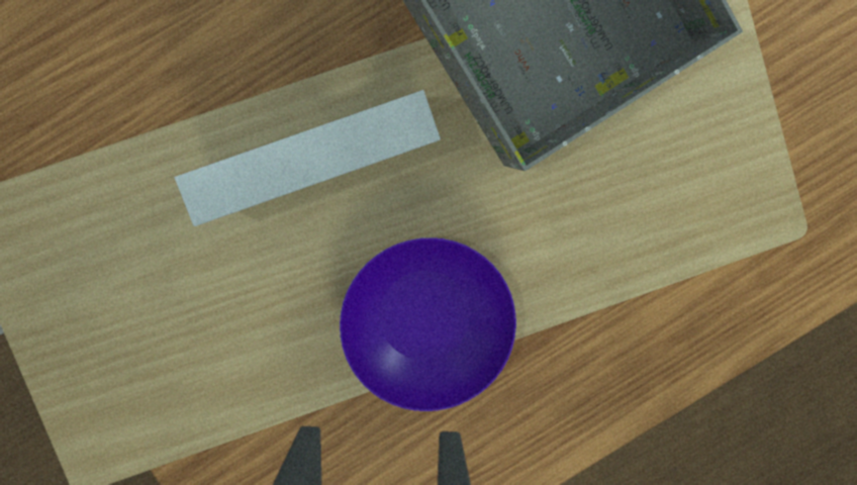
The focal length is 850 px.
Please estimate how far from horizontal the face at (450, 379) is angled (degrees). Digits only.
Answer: 43
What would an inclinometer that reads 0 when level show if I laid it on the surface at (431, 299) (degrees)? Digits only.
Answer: 0
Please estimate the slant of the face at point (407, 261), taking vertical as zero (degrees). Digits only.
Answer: 52
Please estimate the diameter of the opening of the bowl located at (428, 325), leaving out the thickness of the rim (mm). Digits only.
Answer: 117
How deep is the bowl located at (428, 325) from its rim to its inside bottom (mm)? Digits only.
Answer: 31
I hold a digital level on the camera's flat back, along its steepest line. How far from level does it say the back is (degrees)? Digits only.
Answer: 9
